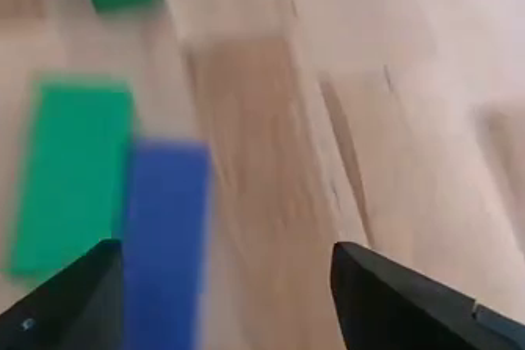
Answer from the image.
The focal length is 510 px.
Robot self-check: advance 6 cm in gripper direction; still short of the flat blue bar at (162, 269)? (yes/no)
No
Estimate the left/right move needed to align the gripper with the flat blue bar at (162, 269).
Left by 2.0 cm
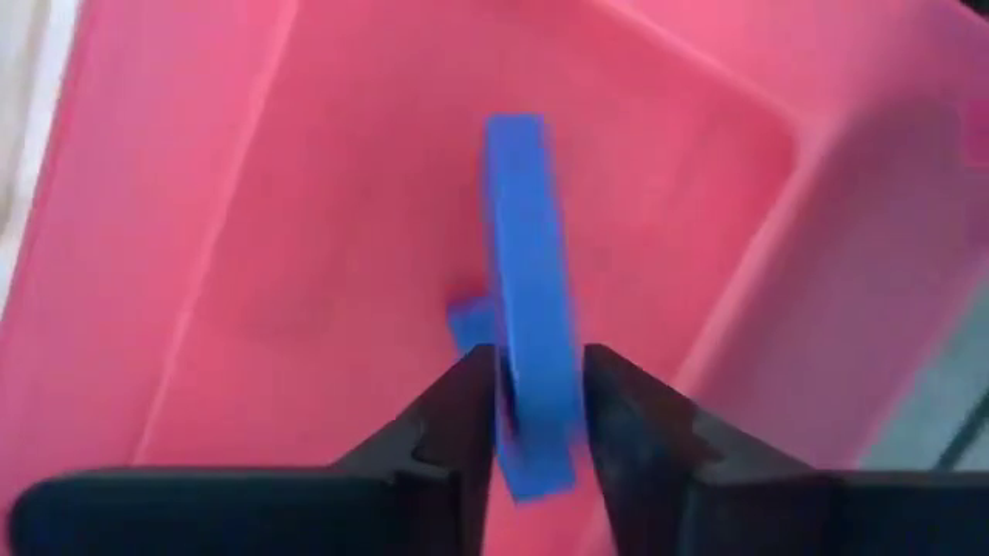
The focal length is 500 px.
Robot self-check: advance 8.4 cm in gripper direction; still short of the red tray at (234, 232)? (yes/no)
No
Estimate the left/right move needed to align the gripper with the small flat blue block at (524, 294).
Left by 0.5 cm
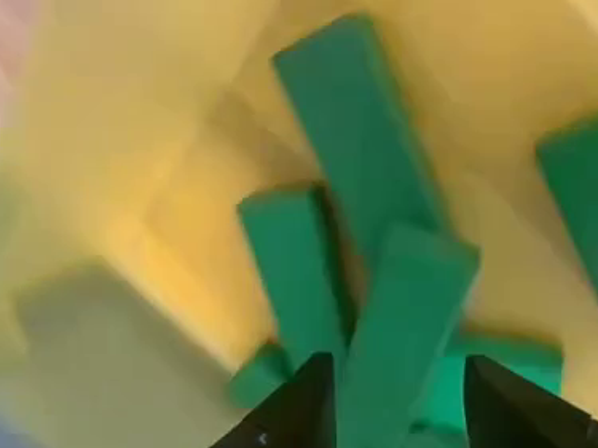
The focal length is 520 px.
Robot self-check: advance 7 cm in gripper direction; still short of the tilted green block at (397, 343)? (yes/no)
No
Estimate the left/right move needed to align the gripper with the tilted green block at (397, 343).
Left by 0.2 cm
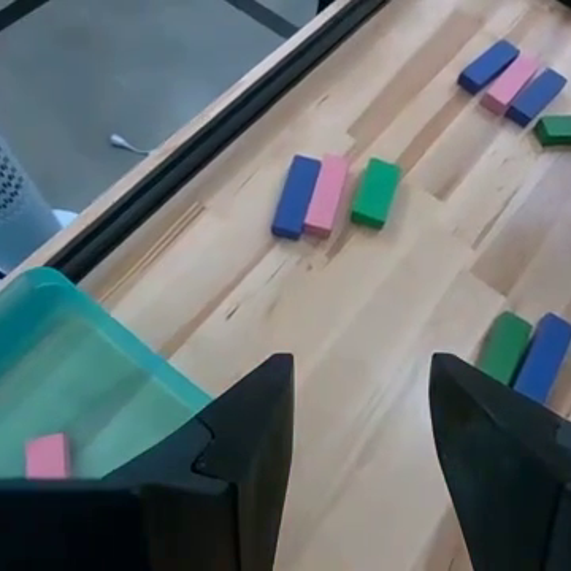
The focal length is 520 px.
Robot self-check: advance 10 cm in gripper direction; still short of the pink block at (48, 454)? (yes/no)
Yes
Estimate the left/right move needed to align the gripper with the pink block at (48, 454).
Left by 18.8 cm
